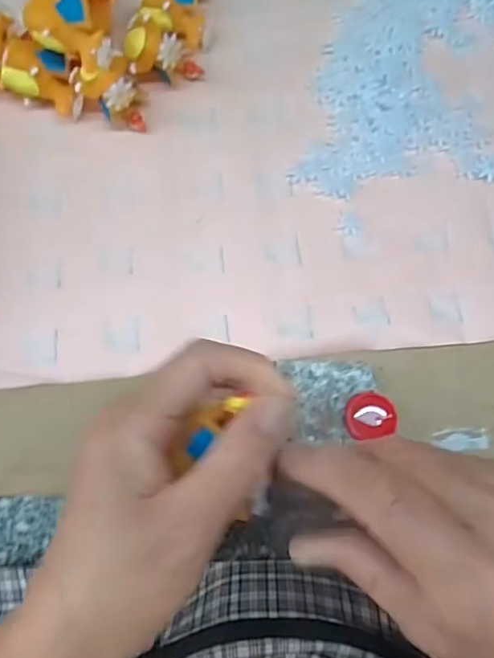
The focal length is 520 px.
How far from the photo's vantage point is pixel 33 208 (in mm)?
306

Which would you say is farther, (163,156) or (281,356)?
(163,156)

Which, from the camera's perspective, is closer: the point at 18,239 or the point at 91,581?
the point at 91,581

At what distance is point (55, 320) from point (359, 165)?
196 millimetres

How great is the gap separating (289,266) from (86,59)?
0.509 ft

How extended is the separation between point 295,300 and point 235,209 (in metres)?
0.07

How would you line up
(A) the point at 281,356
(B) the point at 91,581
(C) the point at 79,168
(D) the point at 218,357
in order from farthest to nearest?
(C) the point at 79,168, (A) the point at 281,356, (D) the point at 218,357, (B) the point at 91,581

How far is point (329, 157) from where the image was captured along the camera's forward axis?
0.31m

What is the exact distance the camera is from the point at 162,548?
0.558ft

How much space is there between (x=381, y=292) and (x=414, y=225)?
0.163ft

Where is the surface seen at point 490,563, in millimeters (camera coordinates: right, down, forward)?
(70, 67, 149)

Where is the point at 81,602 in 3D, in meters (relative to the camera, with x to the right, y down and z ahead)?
(-0.053, 0.088, 0.167)

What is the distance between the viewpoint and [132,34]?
0.31 metres

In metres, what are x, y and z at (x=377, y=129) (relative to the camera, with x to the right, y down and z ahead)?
(0.078, -0.119, 0.314)

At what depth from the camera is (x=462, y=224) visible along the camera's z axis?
0.31 m

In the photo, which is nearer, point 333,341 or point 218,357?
point 218,357

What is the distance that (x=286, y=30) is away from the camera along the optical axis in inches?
13.27

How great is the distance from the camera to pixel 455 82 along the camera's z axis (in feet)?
1.09

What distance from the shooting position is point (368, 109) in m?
0.32

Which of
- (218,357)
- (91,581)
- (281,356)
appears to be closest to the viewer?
(91,581)

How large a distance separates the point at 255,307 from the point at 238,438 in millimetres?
122

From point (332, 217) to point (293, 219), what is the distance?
2.3 cm

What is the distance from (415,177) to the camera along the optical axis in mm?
312
